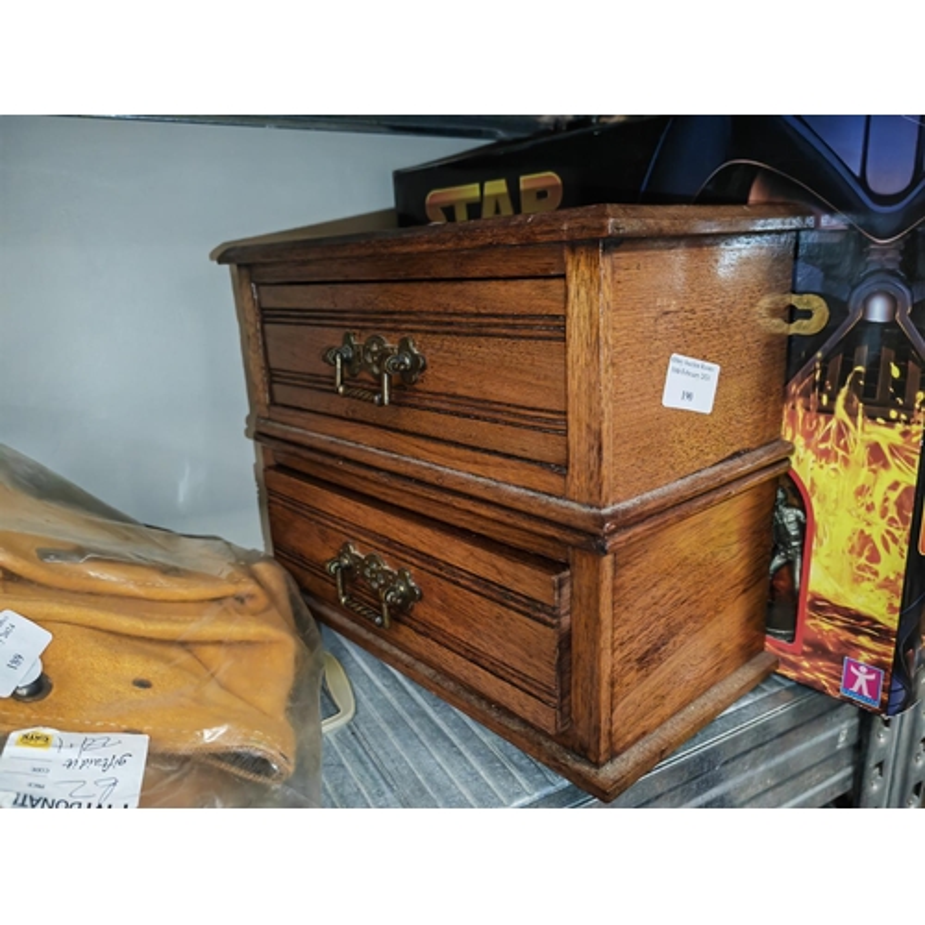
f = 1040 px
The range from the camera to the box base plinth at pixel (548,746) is 57.7 cm.
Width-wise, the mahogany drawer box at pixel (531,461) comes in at 34.6 cm.
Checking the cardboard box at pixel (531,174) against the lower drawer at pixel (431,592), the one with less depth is the lower drawer.
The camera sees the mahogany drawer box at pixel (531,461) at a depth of 55.3 cm.
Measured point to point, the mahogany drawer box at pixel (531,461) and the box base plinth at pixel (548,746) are 15.9 cm apart.
